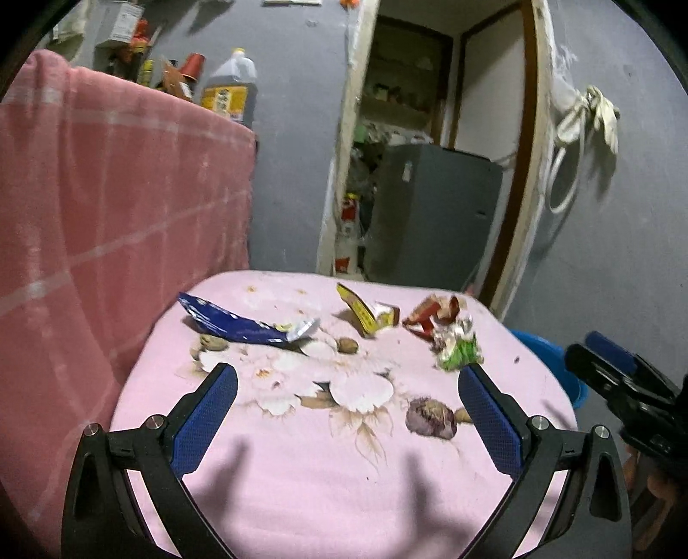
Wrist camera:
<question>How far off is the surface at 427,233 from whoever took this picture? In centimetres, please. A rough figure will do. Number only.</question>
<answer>114</answer>
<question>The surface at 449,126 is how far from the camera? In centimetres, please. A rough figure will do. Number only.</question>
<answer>159</answer>
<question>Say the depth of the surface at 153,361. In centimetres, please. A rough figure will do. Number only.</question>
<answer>18</answer>
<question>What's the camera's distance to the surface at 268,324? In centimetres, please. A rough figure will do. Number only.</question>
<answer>27</answer>
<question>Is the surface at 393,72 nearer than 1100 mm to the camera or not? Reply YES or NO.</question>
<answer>NO</answer>
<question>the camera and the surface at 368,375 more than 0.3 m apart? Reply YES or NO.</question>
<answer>NO</answer>
